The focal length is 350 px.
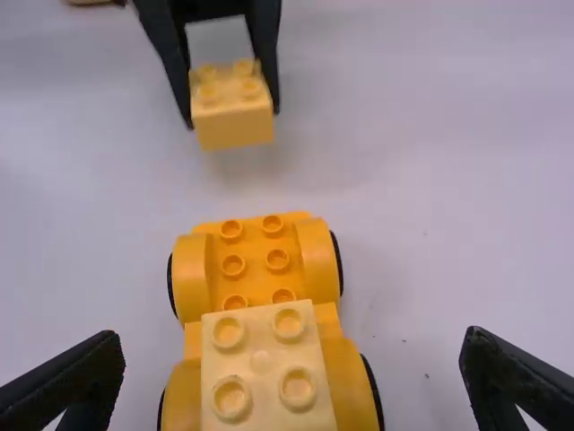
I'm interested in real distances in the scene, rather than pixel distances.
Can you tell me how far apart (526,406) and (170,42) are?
0.16 metres

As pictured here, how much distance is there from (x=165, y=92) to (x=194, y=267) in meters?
0.17

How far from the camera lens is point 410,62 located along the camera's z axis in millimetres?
253

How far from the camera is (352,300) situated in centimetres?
14.4

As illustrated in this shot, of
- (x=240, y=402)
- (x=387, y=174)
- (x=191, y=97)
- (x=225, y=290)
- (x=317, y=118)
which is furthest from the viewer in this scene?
(x=317, y=118)

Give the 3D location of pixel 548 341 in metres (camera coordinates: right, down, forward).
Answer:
(0.098, 0.046, 0.131)

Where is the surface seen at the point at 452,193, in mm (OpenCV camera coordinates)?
(83, -13, 177)

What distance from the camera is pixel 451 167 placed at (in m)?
0.19

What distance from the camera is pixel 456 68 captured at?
24.7 centimetres

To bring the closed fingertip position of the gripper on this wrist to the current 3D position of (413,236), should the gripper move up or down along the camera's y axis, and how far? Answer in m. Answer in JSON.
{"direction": "up", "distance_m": 0.027}

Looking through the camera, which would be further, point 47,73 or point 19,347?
point 47,73

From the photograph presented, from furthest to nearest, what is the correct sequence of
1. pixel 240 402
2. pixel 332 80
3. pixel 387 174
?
pixel 332 80 > pixel 387 174 > pixel 240 402

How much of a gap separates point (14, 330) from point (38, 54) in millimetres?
242

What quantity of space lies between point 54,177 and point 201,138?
4.17 inches

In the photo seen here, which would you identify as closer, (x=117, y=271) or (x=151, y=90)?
(x=117, y=271)

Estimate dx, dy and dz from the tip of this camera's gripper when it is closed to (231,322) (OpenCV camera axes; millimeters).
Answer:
(-16, -6, 3)

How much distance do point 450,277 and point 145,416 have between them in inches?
5.08

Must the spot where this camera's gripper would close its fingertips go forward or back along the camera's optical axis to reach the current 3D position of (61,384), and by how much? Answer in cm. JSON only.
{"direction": "back", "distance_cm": 2.4}

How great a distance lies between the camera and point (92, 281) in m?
0.15

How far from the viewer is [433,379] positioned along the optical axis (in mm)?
125

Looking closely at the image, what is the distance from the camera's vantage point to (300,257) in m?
0.13

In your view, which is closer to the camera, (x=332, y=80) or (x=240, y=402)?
(x=240, y=402)

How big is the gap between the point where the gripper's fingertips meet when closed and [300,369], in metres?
0.008

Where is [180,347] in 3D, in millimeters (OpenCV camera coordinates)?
(-41, 49, 135)

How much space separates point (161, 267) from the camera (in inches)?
6.17

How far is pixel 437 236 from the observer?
0.16 meters

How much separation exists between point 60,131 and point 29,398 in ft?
0.66
